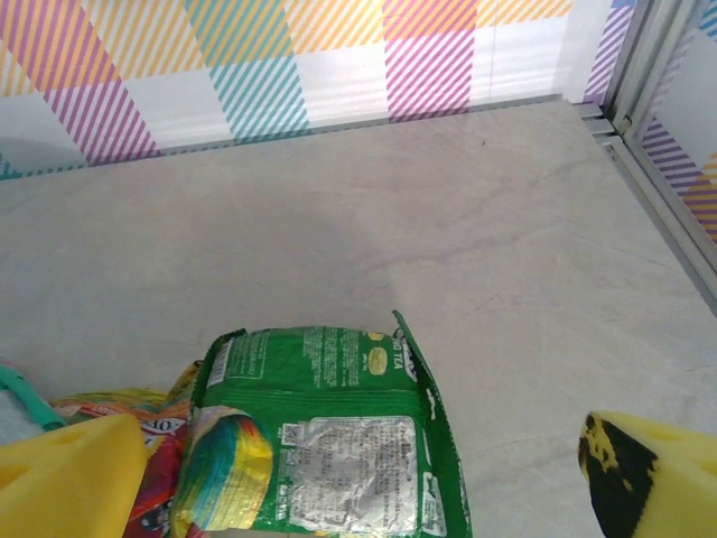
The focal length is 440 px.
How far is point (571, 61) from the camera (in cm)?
44.6
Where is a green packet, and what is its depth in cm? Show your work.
Location: (322, 437)
Edge pixels: (191, 424), (448, 424)
Size in pixels = 448 - 191 = 257 px
Actual size ~ 14.5 cm
Distance from the camera = focal length * actual size / size in pixels = 440 * 14.5 / 257 = 24.8 cm
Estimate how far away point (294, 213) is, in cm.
40.3
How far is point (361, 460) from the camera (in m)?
0.234
